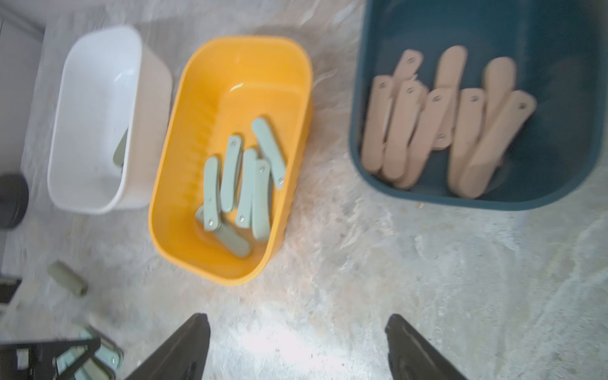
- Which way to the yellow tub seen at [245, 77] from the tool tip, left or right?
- left
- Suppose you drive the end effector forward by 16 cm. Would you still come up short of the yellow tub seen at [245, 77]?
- yes
